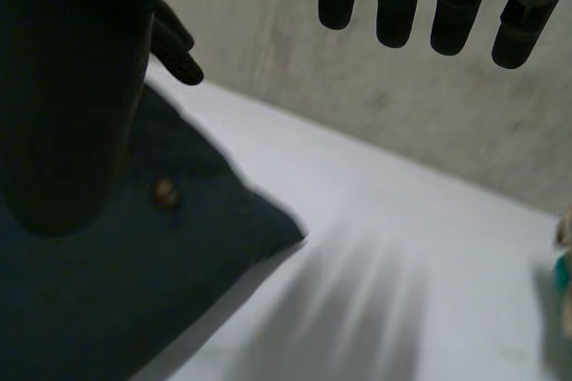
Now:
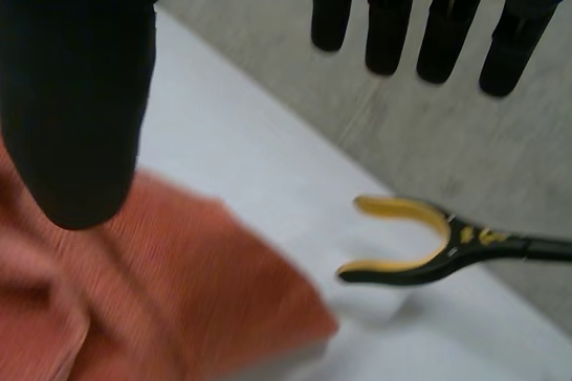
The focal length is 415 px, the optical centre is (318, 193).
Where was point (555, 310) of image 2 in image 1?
[512, 187]
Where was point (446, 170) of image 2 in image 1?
[369, 84]
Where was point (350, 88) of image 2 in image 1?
[247, 31]
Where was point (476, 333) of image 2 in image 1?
[445, 221]
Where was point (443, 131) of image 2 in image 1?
[353, 45]
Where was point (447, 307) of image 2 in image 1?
[409, 205]
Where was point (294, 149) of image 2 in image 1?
[206, 106]
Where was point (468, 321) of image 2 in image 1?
[434, 213]
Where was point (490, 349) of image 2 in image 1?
[463, 231]
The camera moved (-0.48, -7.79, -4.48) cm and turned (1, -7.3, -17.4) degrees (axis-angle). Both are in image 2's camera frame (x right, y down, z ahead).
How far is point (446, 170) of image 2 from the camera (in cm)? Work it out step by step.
In image 1: (369, 84)
Lens distortion: small
Without the rotation = (369, 84) rotated by (-1, 7.3, 17.4) degrees = (453, 117)
Parallax in y = 117 − 170 = -53 px
Pixels from centre = 117 − 193 = -76 px
Depth = (focal length × move down − pixels from centre × move ahead) / parallax = (415 × (-7.79) − (-76) × (-4.48)) / (-53) = (-3232.85 − 340.48) / (-53) = -3573.33 / (-53) = 67.4 cm
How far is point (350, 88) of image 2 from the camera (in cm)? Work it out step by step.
In image 1: (247, 31)
Lens distortion: small
Without the rotation = (247, 31) rotated by (-1, 7.3, 17.4) degrees = (350, 34)
Parallax in y = 34 − 88 = -54 px
Pixels from centre = 34 − 193 = -159 px
Depth = (focal length × move down − pixels from centre × move ahead) / parallax = (415 × (-7.79) − (-159) × (-4.48)) / (-54) = (-3232.85 − 712.32) / (-54) = -3945.17 / (-54) = 73.1 cm
